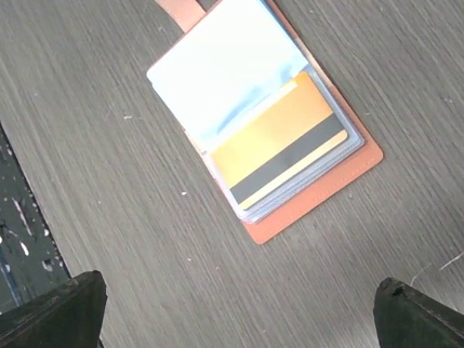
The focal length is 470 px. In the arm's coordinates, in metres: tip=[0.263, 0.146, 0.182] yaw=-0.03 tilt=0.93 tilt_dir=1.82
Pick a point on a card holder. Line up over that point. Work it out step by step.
Card holder: at (284, 144)
Spot straight below the gripper: (328, 259)
Offset right in the image ≈ -0.026 m
Offset up in the image ≈ 0.075 m
Image right, in the arm's axes = (cos(yaw), sin(yaw)) = (cos(-0.03), sin(-0.03)) = (1.000, -0.030)
Image up, in the arm's axes = (-sin(yaw), cos(yaw)) = (0.030, 1.000)
Move = offset right * image right + offset up * image up = -0.026 * (1.000, -0.030) + 0.075 * (0.030, 1.000) = (-0.024, 0.076) m
New position = tip + move = (0.263, 0.146) + (-0.024, 0.076) = (0.239, 0.222) m
Length of the move = sqrt((-0.024)^2 + 0.076^2) = 0.080 m
Lined up before moving (within 0.02 m)? 0.080 >= 0.02, so no
